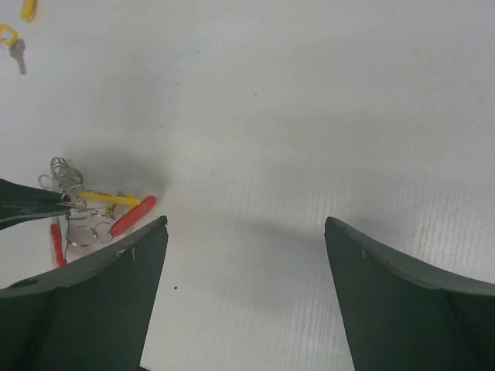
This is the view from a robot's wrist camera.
How far is the fingertip position from the solid-tag key? Tell me briefly.
I estimate 0.439 metres.

